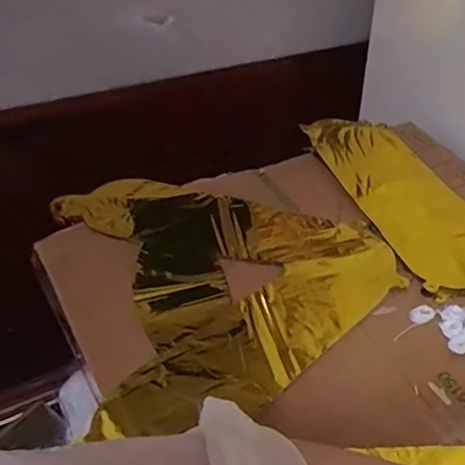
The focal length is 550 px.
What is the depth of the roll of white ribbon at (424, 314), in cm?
57.7
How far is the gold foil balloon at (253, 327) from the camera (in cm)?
61.3
